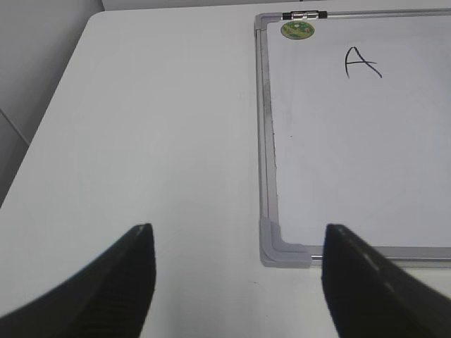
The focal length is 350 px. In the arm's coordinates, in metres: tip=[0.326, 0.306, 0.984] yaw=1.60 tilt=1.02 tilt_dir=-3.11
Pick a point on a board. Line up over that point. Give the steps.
Board: pixel (352, 155)
Where the gripper would land: below the picture
Offset right in the picture ≈ 0.149 m
Offset up in the picture ≈ 0.217 m
Picture right, in the arm's axes = (cos(yaw), sin(yaw)) = (cos(1.60), sin(1.60)) = (-0.029, 1.000)
Picture up, in the arm's axes = (-sin(yaw), cos(yaw)) = (-1.000, -0.029)
Move = offset right × picture right + offset up × picture up = 0.149 × (-0.029, 1.000) + 0.217 × (-1.000, -0.029) = (-0.221, 0.143) m
New position = tip + move = (0.326, 0.306) + (-0.221, 0.143) = (0.105, 0.449) m
Length of the move = √((-0.221)² + 0.143²) = 0.263 m
Lined up to begin with (within 0.02 m)? 0.263 ≥ 0.02, so no
